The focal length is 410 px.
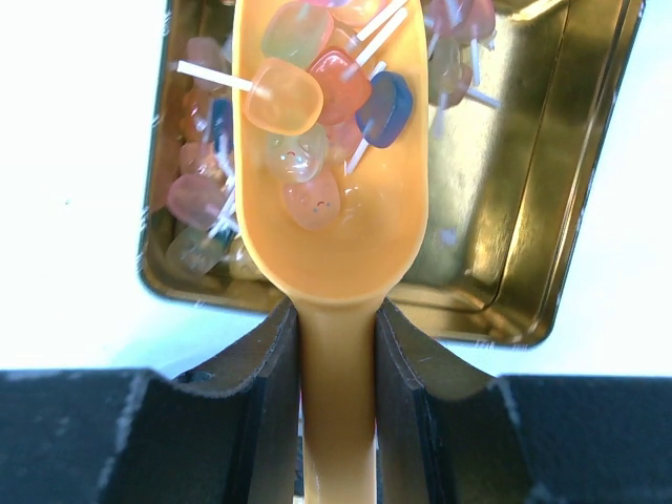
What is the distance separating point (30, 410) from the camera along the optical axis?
0.107 feet

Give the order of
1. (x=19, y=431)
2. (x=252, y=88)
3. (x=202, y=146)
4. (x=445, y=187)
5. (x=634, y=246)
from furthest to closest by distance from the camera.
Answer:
1. (x=634, y=246)
2. (x=445, y=187)
3. (x=202, y=146)
4. (x=252, y=88)
5. (x=19, y=431)

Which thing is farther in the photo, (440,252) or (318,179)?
(440,252)

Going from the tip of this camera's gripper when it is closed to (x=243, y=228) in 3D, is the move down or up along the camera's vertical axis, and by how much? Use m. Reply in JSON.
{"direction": "up", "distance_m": 0.023}

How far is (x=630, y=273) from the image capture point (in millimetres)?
235

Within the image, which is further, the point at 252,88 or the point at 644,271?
the point at 644,271

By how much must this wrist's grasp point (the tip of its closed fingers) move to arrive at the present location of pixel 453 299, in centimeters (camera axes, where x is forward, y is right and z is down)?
(7.2, 6.4, 1.0)

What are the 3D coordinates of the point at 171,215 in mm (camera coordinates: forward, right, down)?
(187, -76, -15)

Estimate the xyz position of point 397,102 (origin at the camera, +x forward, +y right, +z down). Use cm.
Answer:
(11.9, 1.7, -4.3)

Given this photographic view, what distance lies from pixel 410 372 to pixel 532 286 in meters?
0.146

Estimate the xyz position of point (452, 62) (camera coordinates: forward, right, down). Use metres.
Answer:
(0.197, 0.056, -0.090)

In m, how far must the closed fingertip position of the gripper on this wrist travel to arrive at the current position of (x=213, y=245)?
0.077

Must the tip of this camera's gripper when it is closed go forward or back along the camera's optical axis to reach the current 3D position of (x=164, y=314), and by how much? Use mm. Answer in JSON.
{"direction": "forward", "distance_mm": 55}

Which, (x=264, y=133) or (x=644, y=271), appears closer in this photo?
(x=264, y=133)

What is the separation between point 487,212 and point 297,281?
0.449ft

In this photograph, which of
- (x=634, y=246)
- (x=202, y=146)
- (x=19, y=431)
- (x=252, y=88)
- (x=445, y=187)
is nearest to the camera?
(x=19, y=431)

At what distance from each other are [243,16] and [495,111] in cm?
14.0

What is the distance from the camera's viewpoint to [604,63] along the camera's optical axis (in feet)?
0.547

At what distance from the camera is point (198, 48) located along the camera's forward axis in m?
0.163

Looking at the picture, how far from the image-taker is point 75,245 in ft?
0.634

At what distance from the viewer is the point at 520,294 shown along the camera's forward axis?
0.207 m

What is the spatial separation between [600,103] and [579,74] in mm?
21

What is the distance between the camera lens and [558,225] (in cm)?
18.6

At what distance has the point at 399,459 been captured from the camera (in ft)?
0.233

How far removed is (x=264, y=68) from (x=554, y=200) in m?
0.146

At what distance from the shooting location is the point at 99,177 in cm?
18.9

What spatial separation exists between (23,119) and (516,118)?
0.760 feet
